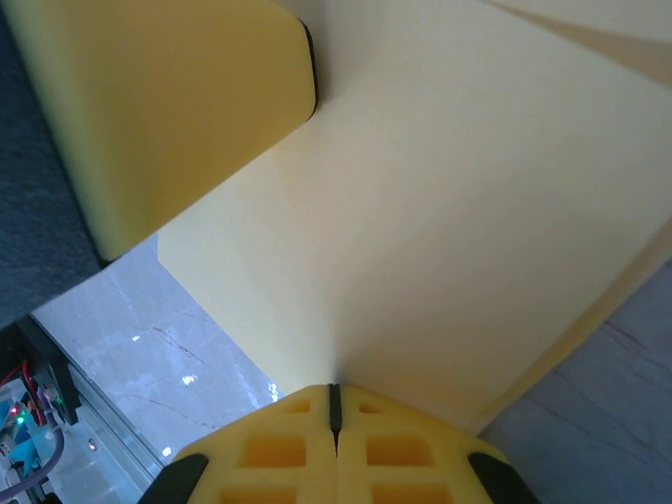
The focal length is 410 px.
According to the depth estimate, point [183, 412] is one hundred sixty-eight millimetres from the camera.
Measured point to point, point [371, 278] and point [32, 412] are four hundred four millimetres apart.
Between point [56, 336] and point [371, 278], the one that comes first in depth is point [371, 278].
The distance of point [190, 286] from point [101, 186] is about eighty-five millimetres.
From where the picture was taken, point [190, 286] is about one hundred twenty-four millimetres away.
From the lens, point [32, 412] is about three hundred fifty-two millimetres away.
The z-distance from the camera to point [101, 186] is forty-three millimetres.
